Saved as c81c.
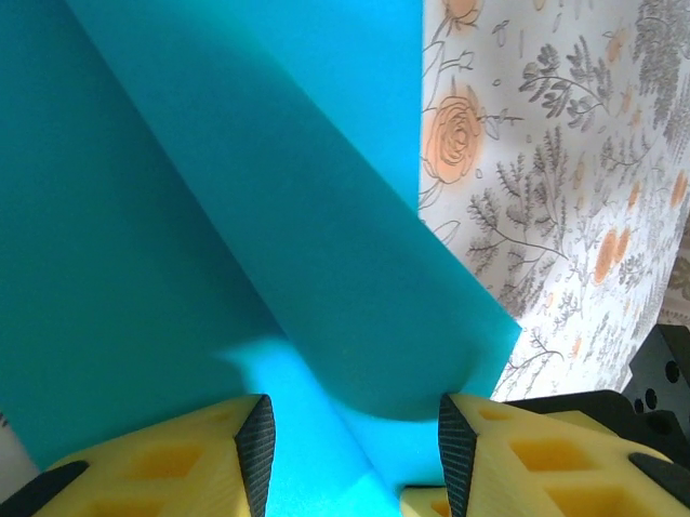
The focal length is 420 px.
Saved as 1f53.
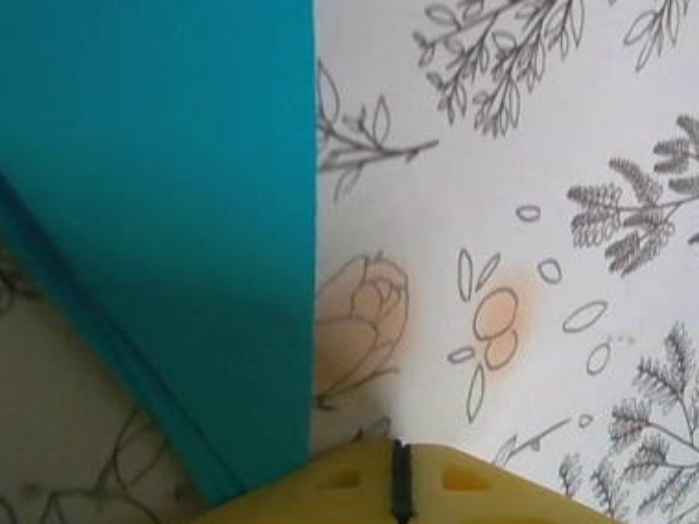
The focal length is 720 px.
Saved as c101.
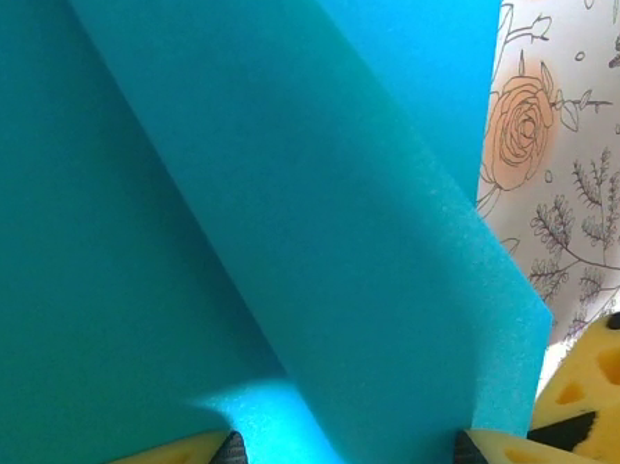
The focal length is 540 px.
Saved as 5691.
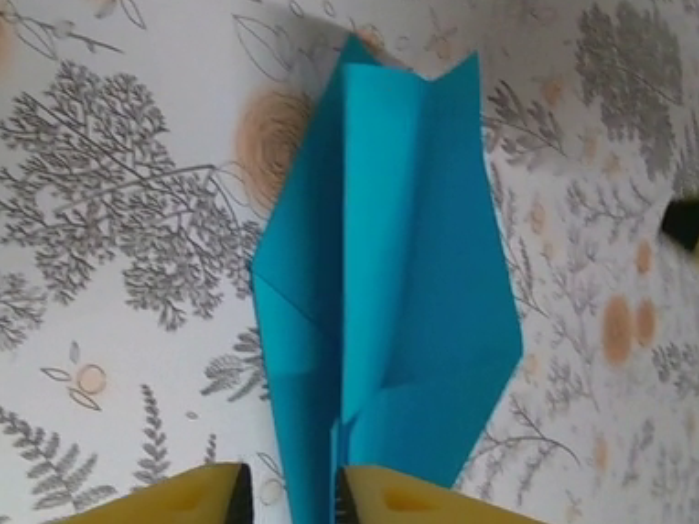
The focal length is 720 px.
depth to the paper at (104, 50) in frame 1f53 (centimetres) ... 5.9
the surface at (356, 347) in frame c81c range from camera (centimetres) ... 9.2
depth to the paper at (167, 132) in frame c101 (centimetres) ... 6.8
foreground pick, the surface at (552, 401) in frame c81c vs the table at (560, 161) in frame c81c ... surface at (552, 401) in frame c81c
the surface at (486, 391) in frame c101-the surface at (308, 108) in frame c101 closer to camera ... surface at (308, 108) in frame c101
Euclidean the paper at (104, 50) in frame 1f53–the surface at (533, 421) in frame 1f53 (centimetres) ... 8.7
